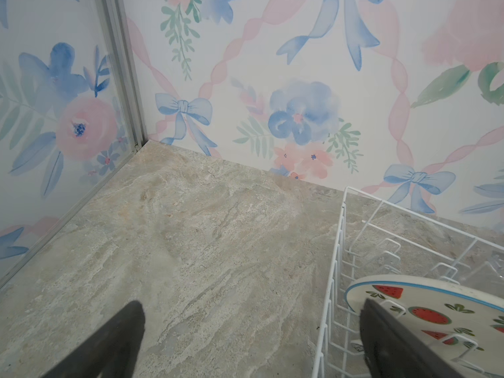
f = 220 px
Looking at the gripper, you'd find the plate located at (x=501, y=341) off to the right in this shot.
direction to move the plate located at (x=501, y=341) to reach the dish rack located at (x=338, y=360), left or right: left
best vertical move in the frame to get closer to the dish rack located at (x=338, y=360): down
